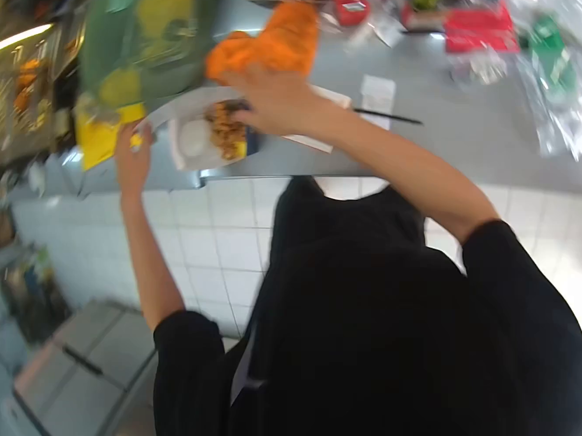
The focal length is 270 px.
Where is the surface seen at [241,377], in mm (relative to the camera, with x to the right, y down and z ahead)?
(-54, 153, 227)

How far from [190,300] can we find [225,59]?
1814 mm

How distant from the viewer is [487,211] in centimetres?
26.7

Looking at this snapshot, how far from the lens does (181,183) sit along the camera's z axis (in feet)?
5.631

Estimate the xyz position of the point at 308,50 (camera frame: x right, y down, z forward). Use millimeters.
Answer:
(19, -330, 457)

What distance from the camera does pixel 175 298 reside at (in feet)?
1.365

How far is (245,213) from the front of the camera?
5.235 ft

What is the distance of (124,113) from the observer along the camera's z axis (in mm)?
596

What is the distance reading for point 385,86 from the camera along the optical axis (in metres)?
0.442

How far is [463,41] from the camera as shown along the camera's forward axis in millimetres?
359

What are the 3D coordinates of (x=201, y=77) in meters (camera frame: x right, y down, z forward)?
(-0.199, -0.289, 0.484)

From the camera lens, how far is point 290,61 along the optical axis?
45.4cm

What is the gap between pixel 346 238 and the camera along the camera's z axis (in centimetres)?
51.8
